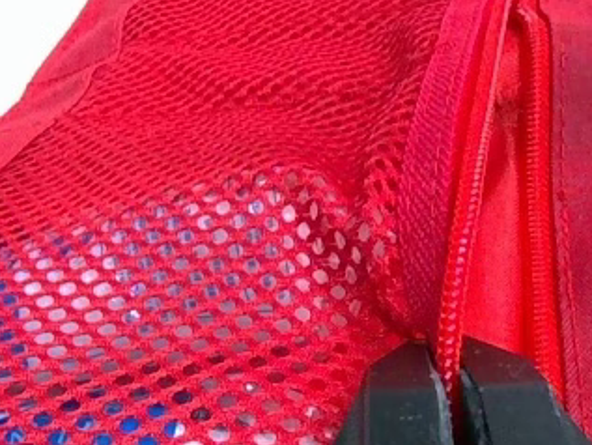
Prompt: Please estimate how far the point at (10, 358) lies from the point at (30, 202).
[A] 38 millimeters [B] 8 millimeters [C] 18 millimeters [D] 81 millimeters
Response: A

Prompt: Please estimate how far the point at (45, 195) lies from the point at (34, 171). I need it in mm. A rough figure will do.
Response: 11 millimeters

Prompt: Please estimate how far the point at (387, 358) lies from the point at (215, 358).
[A] 34 millimeters [B] 52 millimeters
Response: A

Prompt: From where this photo was taken, how far away is the point at (38, 73)?
[A] 314 millimeters [B] 696 millimeters [C] 211 millimeters [D] 467 millimeters
Response: C

Prompt: Can you tell me which is farther away, the point at (10, 358) or the point at (30, 202)?
[A] the point at (30, 202) [B] the point at (10, 358)
Response: A

